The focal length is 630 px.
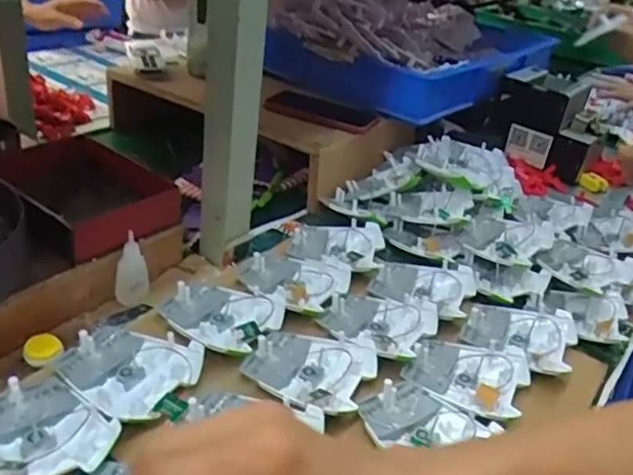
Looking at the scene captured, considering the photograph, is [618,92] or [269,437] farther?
[618,92]

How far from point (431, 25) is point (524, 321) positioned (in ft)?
2.415

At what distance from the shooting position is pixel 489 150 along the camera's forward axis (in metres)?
1.028

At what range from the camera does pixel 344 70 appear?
986mm

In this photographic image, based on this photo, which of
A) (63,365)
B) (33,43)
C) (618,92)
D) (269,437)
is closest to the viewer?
(269,437)

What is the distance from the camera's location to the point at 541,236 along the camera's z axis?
0.778 metres

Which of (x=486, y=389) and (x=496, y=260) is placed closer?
(x=486, y=389)

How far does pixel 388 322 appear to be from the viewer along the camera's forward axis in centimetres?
65.4

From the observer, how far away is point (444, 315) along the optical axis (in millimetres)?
663

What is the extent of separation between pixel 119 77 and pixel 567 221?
70.8 cm

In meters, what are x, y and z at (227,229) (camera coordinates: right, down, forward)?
(-0.100, -0.009, 0.705)

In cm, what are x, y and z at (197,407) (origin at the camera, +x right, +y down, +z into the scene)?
(-9.5, 13.6, 50.1)

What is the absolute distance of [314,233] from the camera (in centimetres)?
78.4

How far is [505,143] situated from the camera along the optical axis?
109.0 centimetres

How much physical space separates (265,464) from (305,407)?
10.26 inches

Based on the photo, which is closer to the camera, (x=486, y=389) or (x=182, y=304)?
(x=486, y=389)

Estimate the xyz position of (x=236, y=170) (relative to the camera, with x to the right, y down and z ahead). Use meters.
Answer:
(-0.084, -0.071, 0.662)

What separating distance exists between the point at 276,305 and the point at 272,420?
0.353m

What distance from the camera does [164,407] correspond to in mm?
510

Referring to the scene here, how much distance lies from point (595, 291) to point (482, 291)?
140 mm

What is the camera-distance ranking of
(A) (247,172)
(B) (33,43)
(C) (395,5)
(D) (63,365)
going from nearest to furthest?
(D) (63,365)
(A) (247,172)
(C) (395,5)
(B) (33,43)

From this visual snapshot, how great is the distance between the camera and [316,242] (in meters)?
0.767

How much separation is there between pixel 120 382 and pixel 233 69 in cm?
30.7
